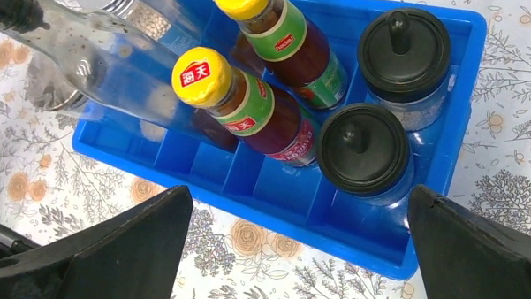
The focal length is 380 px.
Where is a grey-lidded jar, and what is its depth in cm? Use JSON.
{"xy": [404, 43], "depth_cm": 23.8}
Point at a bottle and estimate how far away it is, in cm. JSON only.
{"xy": [286, 39], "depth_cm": 24.9}
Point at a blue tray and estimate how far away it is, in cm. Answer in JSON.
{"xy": [278, 195], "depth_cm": 38.1}
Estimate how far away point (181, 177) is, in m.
0.351
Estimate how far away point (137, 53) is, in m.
0.237
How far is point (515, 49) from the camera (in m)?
0.340
